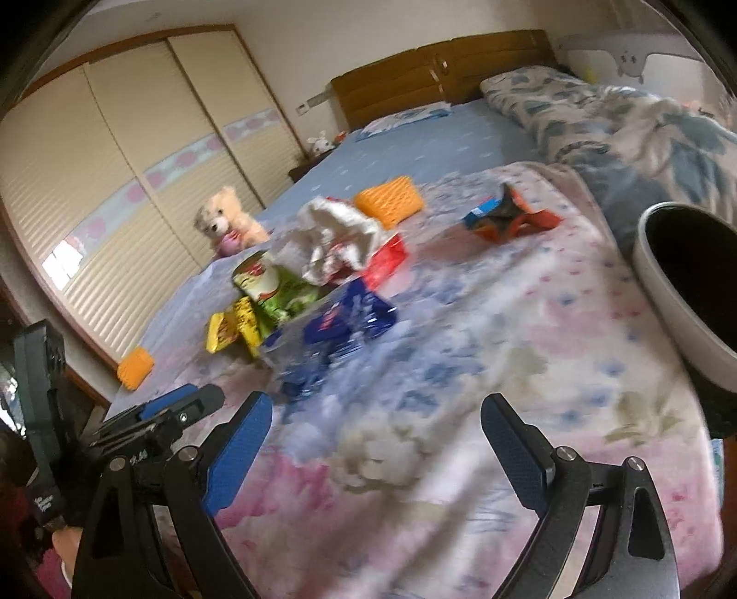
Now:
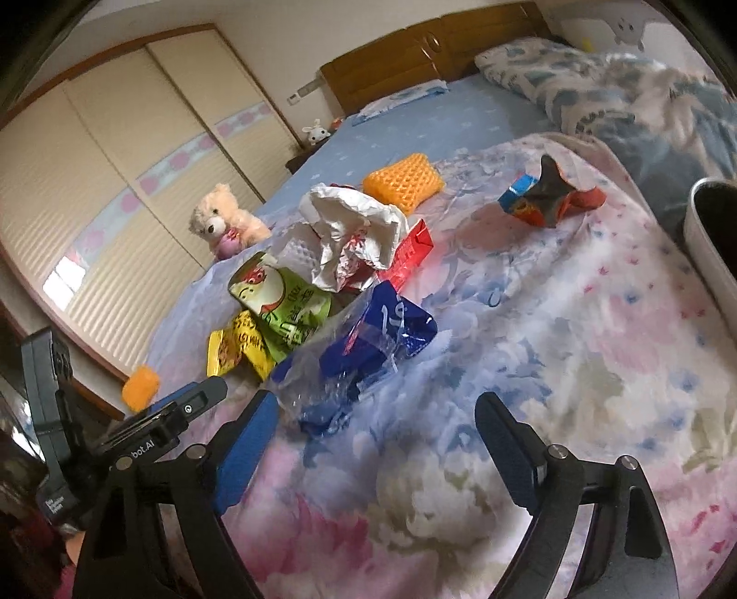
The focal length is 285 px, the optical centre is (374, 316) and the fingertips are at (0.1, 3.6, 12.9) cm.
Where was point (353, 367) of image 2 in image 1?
[327, 338]
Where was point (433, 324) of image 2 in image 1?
[395, 313]
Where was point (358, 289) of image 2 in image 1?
[339, 284]
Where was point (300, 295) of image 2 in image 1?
[292, 287]
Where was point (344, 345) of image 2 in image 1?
[322, 322]
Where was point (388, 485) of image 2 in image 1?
[347, 437]
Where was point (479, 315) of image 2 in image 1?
[435, 310]
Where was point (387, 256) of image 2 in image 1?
[365, 259]
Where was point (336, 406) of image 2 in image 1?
[312, 370]
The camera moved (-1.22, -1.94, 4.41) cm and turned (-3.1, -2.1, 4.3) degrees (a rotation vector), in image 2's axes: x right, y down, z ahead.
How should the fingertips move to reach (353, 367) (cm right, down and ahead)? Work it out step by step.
Same point in image 1: (327, 338)
Lens distortion: small
With the camera's turn undone = (327, 338) rotated by (3.1, 2.1, -4.3) degrees = (339, 326)
Parallax in y = 326 - 367 = -41 px
Pixels from centre = 326 - 316 = 10 px
Depth = (focal length * move down - pixels from centre * move ahead) / parallax = (285 * (-1.94) - 10 * 4.41) / (-41) = (-552.9 - 44.1) / (-41) = -597 / (-41) = 14.6 cm
Right of the camera = (x - centre x) * depth / focal length = (353 - 374) * 14.6 / 285 = -1.1 cm
Down from the camera = (y - centre y) * depth / focal length = (367 - 316) * 14.6 / 285 = 2.6 cm
Offset = (right, down, depth) - fingertips = (-1.1, 2.6, 14.6) - (0.1, 3.6, 12.9) = (-1.2, -1.0, 1.7) cm
Between the fingers? no
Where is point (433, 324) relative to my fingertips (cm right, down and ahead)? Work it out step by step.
Same point in image 1: (395, 313)
Lens distortion: small
With the camera's turn undone = (395, 313) rotated by (3.1, 2.1, -4.3) degrees = (405, 296)
Parallax in x = 405 - 433 = -28 px
Pixels from centre = 405 - 374 = 31 px
Depth = (focal length * move right - pixels from centre * move ahead) / parallax = (285 * (-1.22) - 31 * 4.41) / (-28) = (-347.7 - 136.71) / (-28) = -484.41 / (-28) = 17.3 cm
Right of the camera = (x - centre x) * depth / focal length = (433 - 374) * 17.3 / 285 = 3.6 cm
Down from the camera = (y - centre y) * depth / focal length = (324 - 316) * 17.3 / 285 = 0.5 cm
Offset = (right, down, depth) - fingertips = (3.6, 0.5, 17.3) - (0.1, 3.6, 12.9) = (3.5, -3.1, 4.4) cm
Between the fingers? no
